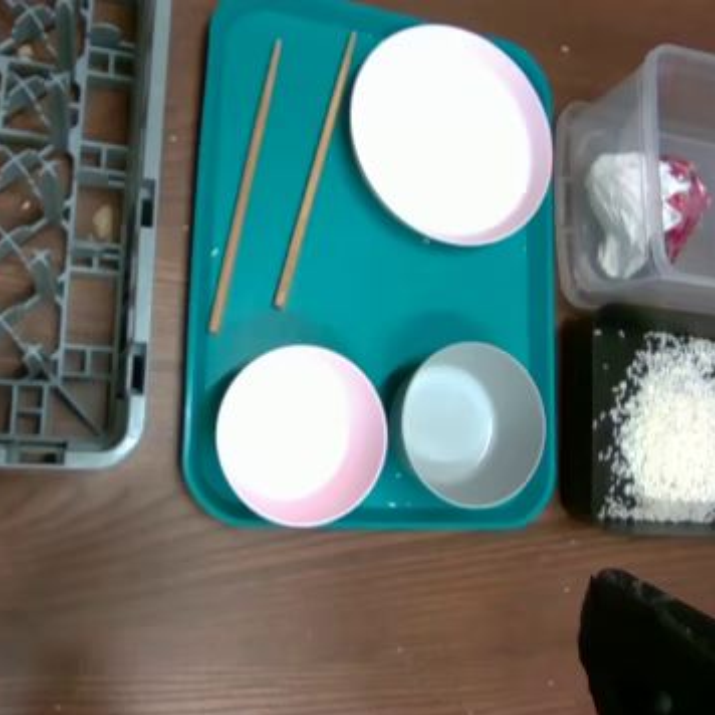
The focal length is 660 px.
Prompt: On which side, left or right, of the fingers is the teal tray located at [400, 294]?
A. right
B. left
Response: A

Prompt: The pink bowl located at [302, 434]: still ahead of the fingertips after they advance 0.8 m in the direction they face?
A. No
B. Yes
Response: A

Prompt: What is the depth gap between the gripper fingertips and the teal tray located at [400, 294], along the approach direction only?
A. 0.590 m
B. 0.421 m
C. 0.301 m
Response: B

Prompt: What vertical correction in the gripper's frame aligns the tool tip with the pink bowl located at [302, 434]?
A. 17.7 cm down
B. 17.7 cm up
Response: A

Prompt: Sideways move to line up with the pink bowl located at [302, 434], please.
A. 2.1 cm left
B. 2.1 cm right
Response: B

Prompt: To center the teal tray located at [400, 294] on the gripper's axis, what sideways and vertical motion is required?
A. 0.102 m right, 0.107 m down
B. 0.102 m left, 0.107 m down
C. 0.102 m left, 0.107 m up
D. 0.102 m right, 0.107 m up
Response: A

